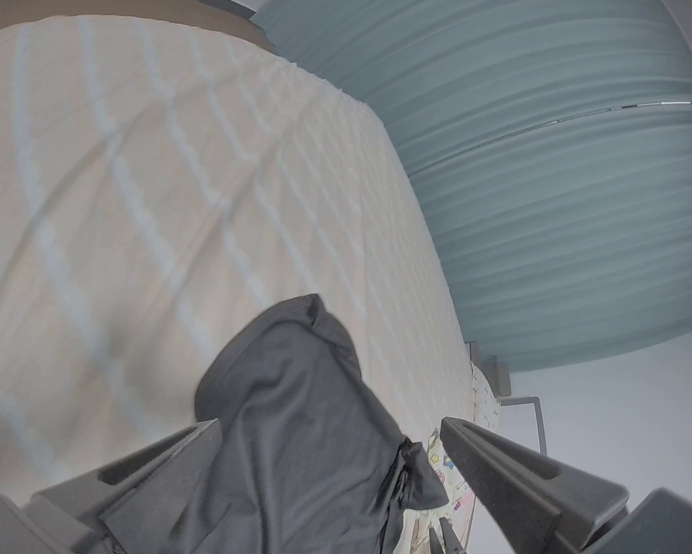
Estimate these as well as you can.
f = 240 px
Q1. Say the depth of the spot at pixel column 381, row 506.
A1. 28.7 cm

Q2. which one is more distant the spot at pixel column 439, row 263 or the spot at pixel column 475, row 296
A2. The spot at pixel column 475, row 296

Q3. does the spot at pixel column 410, row 455 sit closer to the lens than the spot at pixel column 310, row 379 does
Write 1 for yes and 0 for no.
A3. 0

Q4. Can you tell me whether the spot at pixel column 386, row 285 or the spot at pixel column 479, row 232 is closer to the camera?
A4. The spot at pixel column 386, row 285

Q5. Work out how far the spot at pixel column 381, row 506 is from the spot at pixel column 475, row 296.
A5. 156.8 cm

